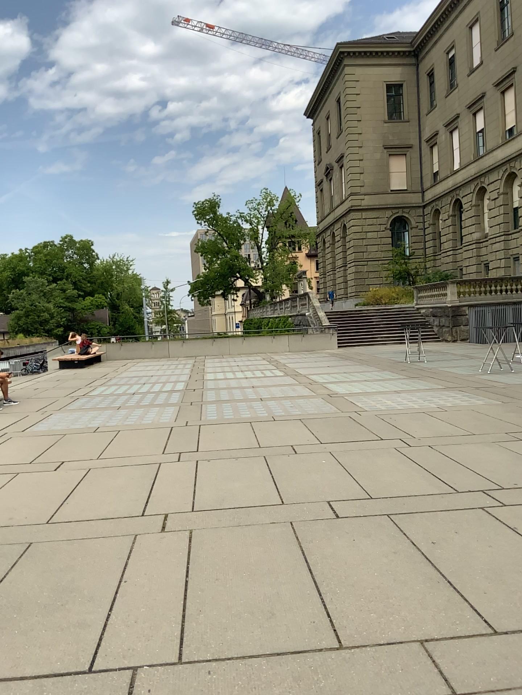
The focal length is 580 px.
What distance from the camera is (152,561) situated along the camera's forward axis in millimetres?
3656

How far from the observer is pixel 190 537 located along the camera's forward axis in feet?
13.2

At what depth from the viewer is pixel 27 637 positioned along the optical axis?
2869 millimetres

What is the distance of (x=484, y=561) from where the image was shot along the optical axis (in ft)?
11.4

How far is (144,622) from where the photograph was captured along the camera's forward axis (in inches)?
116

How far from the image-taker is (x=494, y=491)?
478 centimetres

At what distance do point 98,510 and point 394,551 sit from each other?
2368mm

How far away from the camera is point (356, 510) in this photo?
14.6 feet

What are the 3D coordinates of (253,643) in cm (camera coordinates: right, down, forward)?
(-4, 140, 272)

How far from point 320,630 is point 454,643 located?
0.62m

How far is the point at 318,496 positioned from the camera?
15.7 feet

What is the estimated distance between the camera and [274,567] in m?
3.51

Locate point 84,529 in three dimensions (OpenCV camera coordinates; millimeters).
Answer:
(-1312, 1359, 4273)

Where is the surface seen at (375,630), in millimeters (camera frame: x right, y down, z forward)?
(545, 1373, 2791)
